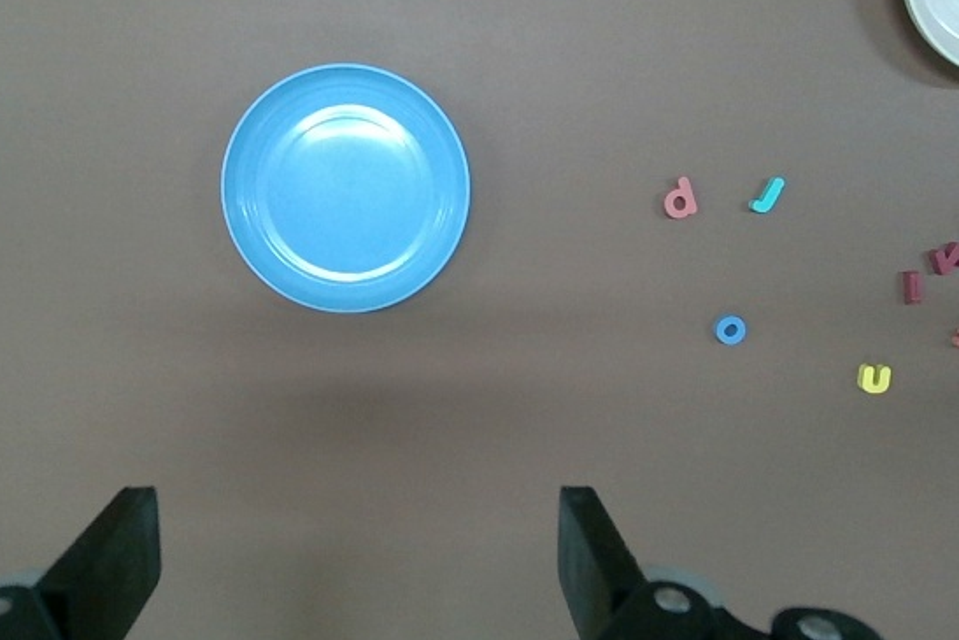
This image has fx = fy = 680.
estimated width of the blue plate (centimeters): 20
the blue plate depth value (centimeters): 55
